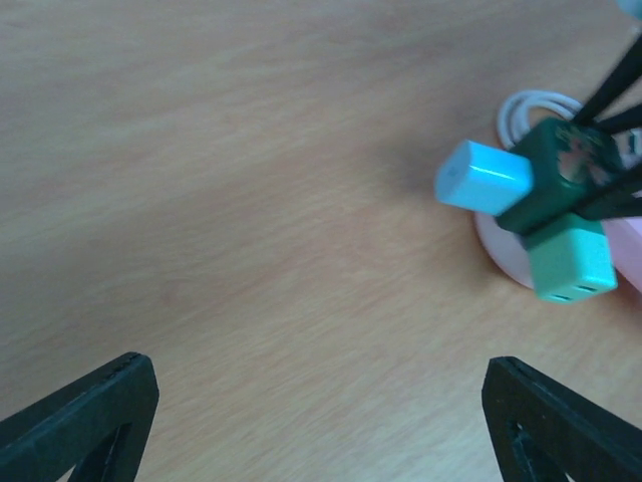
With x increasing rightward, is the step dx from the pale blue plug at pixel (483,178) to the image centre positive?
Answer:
No
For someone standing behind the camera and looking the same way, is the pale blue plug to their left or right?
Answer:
Right
